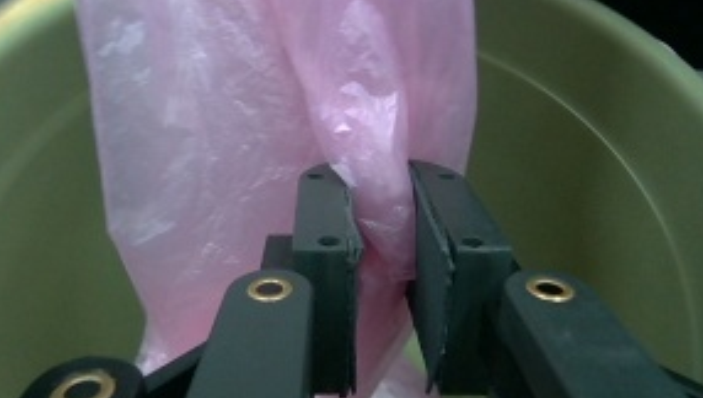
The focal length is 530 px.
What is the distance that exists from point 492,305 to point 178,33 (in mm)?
83

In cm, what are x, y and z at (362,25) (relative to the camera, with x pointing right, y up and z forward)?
(0.2, 3.2, 9.8)

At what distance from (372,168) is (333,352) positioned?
0.03 m

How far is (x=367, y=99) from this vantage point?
0.323ft

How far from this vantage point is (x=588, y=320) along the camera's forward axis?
65 mm

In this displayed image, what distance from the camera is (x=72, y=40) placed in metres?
0.17

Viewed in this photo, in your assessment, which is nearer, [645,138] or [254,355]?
[254,355]

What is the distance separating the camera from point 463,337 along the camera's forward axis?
8.0 centimetres

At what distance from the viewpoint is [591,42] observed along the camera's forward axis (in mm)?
163

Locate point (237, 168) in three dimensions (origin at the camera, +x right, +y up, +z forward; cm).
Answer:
(-2.5, 0.7, 11.6)

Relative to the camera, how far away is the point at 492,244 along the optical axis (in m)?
0.08

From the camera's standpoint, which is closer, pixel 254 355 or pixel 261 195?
pixel 254 355

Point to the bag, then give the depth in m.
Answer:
(382, 229), 0.097 m

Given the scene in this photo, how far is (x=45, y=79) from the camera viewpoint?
0.16 metres

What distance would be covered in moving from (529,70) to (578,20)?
2.4cm

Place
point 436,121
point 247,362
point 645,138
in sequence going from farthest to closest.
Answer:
point 645,138 → point 436,121 → point 247,362

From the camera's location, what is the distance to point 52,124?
0.17 metres

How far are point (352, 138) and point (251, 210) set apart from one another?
0.110 feet
